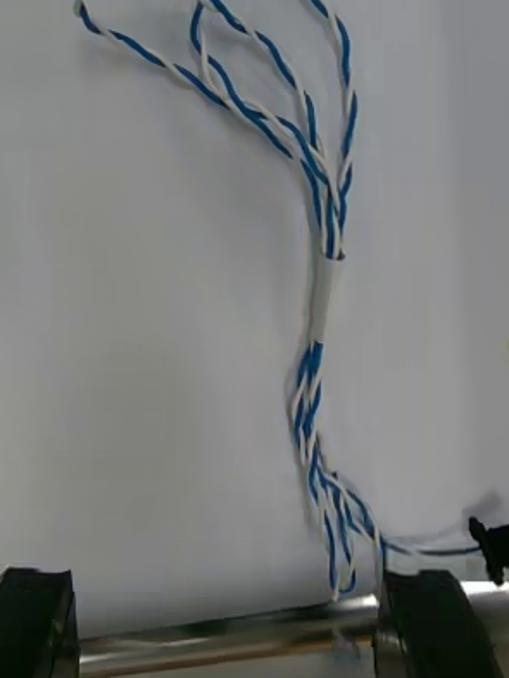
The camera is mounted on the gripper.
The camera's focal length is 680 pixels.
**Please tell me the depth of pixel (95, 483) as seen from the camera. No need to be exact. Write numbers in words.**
sixteen centimetres

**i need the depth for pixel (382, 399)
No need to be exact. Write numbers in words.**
sixteen centimetres

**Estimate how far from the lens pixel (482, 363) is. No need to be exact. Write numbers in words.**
sixteen centimetres

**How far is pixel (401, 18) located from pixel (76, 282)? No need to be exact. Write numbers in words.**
eight centimetres

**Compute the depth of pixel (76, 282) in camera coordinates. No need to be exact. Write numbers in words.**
fourteen centimetres

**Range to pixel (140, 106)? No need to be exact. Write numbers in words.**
thirteen centimetres

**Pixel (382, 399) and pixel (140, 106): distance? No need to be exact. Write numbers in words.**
eight centimetres

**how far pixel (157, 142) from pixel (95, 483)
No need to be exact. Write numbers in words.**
eight centimetres

